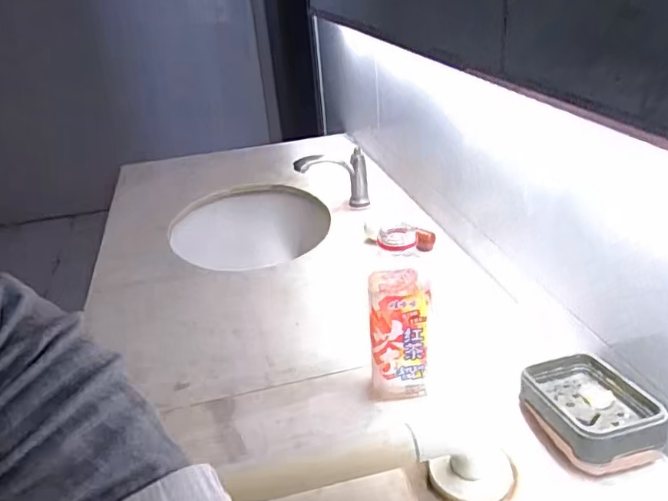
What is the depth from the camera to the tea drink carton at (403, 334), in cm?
62.2
